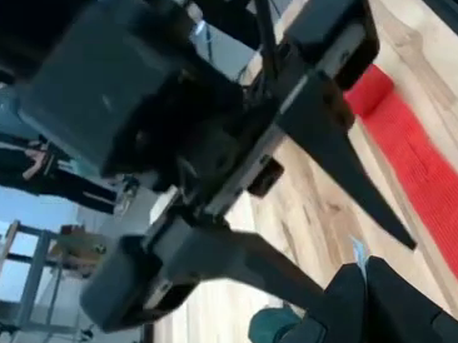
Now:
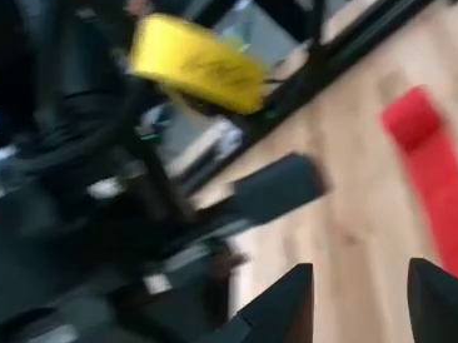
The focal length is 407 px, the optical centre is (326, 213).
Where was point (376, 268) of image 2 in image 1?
[362, 225]
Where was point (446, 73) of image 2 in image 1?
[386, 43]
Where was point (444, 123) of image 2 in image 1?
[394, 87]
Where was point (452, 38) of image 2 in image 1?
[385, 11]
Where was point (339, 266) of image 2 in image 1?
[332, 232]
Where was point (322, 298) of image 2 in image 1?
[323, 264]
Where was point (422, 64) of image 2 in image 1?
hidden
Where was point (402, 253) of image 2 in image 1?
hidden
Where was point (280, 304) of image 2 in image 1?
on the gripper
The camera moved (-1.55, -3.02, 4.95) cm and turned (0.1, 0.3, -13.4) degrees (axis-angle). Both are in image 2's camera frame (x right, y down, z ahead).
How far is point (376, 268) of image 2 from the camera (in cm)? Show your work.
In image 1: (362, 225)
Lens distortion: small
With the camera's turn undone = (362, 225) rotated by (-0.1, -0.3, 13.4) degrees = (356, 233)
Disparity in y = 233 - 268 = -35 px
Pixels from centre = 233 - 213 = 20 px
Depth = (focal length × move down - pixels from centre × move ahead) / disparity = (407 × (-3.02) - 20 × 4.95) / (-35) = (-1229.14 - 99) / (-35) = -1328.14 / (-35) = 37.9 cm
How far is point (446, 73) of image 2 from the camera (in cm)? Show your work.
In image 1: (386, 43)
Lens distortion: small
With the camera's turn undone = (386, 43) rotated by (-0.1, -0.3, 13.4) degrees = (421, 62)
Disparity in x = 421 - 446 = -25 px
Pixels from centre = 421 - 326 = 95 px
Depth = (focal length × move right - pixels from centre × move ahead) / disparity = (407 × (-1.55) - 95 × 4.95) / (-25) = (-630.85 - 470.25) / (-25) = -1101.1 / (-25) = 44.0 cm
